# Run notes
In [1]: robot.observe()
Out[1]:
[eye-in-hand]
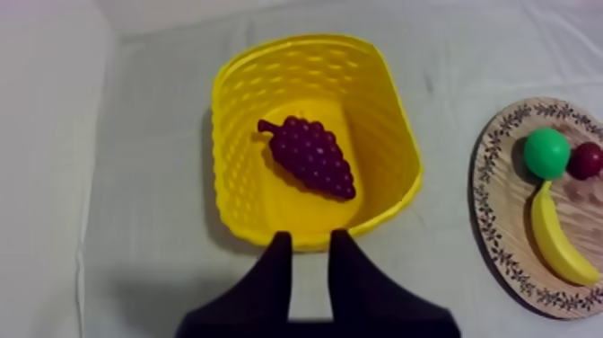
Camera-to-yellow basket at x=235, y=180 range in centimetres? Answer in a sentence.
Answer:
From the look of it, the yellow basket at x=235, y=180 is 37.2 cm from the camera.
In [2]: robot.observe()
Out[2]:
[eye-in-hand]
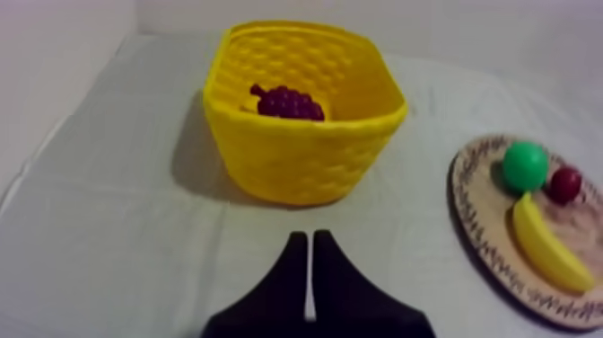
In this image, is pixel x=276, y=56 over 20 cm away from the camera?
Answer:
yes
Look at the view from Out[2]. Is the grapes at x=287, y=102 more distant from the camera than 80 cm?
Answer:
no
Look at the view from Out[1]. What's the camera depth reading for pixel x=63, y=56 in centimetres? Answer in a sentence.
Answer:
Measured from the camera, pixel x=63, y=56 is 42.3 cm away.
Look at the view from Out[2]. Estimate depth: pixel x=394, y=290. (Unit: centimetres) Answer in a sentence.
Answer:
The distance between the lens and pixel x=394, y=290 is 30.0 cm.
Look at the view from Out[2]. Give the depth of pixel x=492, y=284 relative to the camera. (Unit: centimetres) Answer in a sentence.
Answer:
Pixel x=492, y=284 lies at roughly 30.9 cm from the camera.
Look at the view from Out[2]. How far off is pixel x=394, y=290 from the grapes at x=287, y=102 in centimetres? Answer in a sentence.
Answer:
A string stretched from the grapes at x=287, y=102 to pixel x=394, y=290 would measure 23.9 cm.
